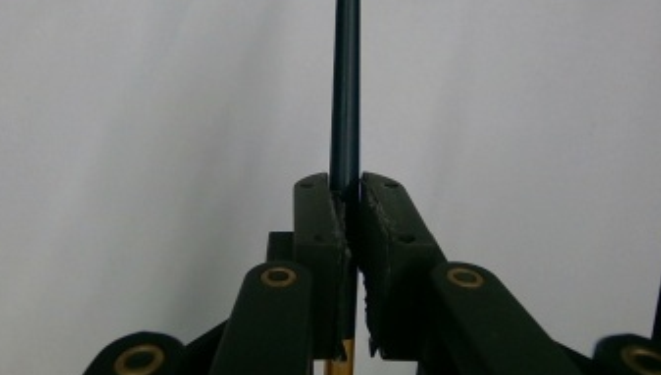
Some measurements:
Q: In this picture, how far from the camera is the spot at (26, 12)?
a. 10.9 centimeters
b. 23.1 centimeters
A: b. 23.1 centimeters
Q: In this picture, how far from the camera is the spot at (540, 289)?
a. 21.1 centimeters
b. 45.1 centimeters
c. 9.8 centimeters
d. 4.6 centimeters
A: a. 21.1 centimeters
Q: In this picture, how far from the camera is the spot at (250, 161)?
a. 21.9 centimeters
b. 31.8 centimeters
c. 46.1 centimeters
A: a. 21.9 centimeters
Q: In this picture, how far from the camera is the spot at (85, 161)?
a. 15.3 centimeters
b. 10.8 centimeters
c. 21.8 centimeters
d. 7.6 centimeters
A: c. 21.8 centimeters
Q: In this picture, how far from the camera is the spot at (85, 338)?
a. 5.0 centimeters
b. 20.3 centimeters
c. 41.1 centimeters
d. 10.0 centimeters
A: b. 20.3 centimeters
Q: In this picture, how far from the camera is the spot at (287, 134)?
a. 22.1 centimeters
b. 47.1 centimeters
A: a. 22.1 centimeters
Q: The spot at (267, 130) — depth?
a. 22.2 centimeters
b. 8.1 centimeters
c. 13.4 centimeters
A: a. 22.2 centimeters
